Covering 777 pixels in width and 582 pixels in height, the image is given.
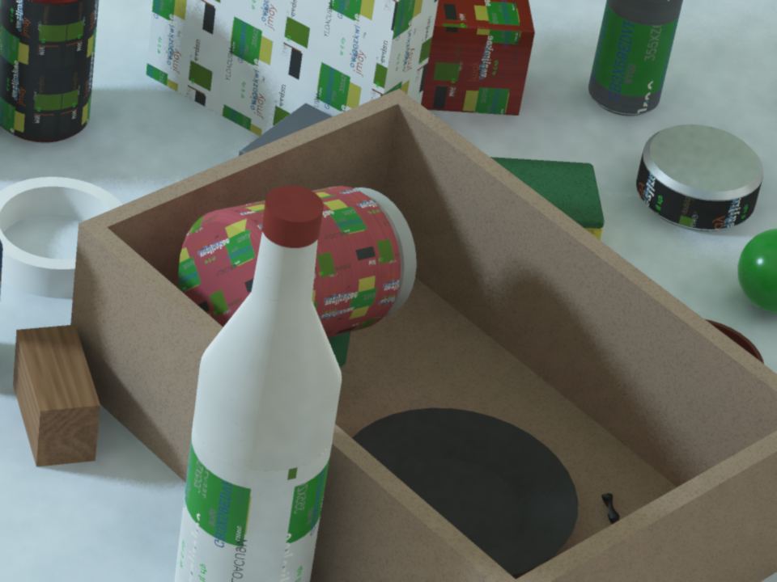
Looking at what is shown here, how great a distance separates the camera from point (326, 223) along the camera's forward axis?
172.0 cm

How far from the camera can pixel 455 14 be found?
2.04 m

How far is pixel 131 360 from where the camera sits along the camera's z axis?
173.7 cm

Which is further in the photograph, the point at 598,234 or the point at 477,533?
the point at 598,234

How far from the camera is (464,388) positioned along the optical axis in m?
1.84

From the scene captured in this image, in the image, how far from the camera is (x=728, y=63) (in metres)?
2.17

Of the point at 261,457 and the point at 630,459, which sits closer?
the point at 261,457

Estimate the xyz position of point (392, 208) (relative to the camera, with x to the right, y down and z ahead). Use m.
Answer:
(0.003, -0.050, 1.768)

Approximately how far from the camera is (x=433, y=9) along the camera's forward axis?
1.93 metres

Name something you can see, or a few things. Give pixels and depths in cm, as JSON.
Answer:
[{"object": "can", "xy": [699, 177], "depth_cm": 198.9}, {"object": "plate", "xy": [481, 480], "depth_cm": 176.6}]

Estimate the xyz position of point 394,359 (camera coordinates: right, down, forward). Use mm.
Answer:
(4, 44, 1849)

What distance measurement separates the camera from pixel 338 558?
1643 mm

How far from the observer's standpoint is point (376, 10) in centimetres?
189.7

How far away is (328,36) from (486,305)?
0.22m

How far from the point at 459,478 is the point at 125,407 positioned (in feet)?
0.68

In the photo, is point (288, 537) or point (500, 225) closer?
point (288, 537)

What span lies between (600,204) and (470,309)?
0.14 metres

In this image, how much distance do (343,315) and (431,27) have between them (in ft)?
0.96
